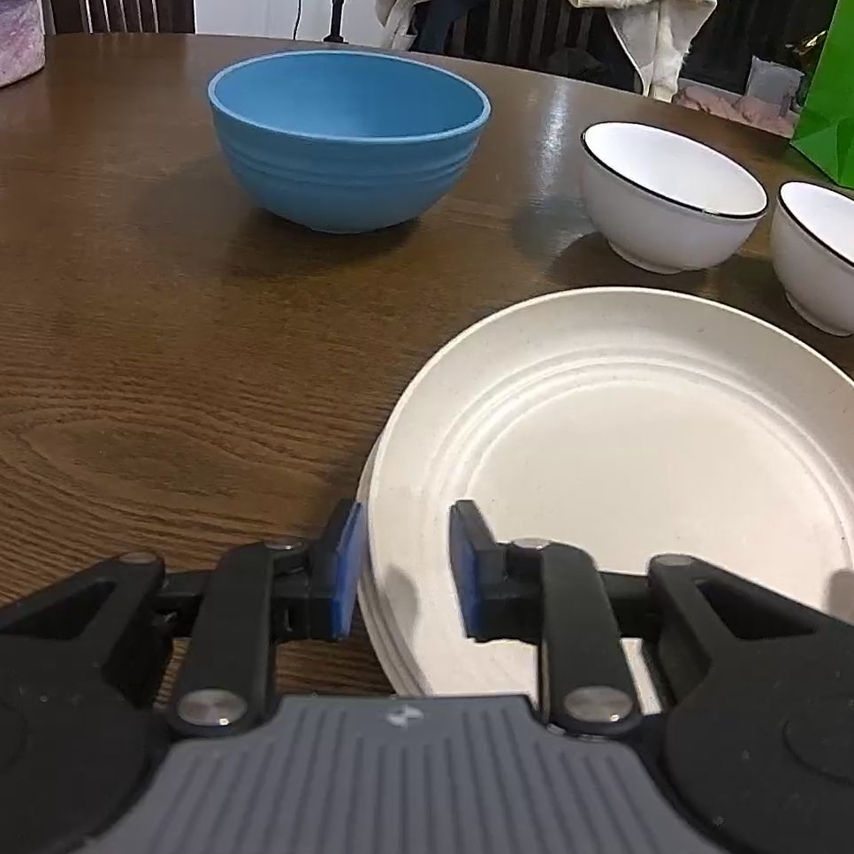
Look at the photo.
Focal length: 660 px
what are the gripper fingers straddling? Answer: the left rim of the plate stack
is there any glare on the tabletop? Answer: Yes, there's a bright reflection on the wood near the back.
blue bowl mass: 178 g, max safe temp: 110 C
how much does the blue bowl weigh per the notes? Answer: 178 g
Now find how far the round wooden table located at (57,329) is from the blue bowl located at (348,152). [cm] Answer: around 15.3 cm
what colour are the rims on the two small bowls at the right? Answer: Their rims are black.
